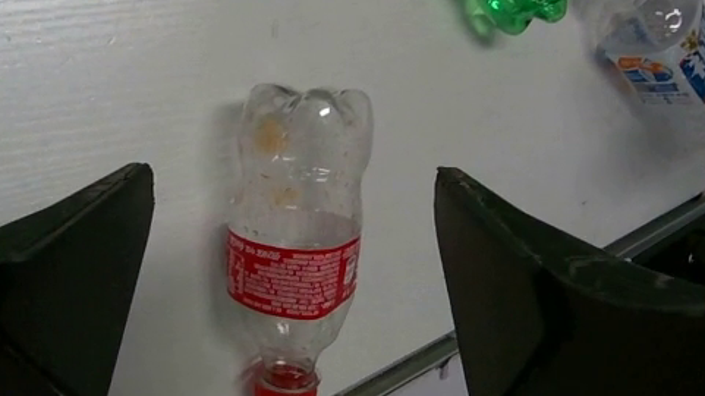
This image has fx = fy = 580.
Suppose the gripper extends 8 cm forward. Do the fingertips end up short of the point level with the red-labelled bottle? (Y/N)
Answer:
N
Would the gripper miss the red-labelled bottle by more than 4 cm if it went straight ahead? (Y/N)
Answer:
Y
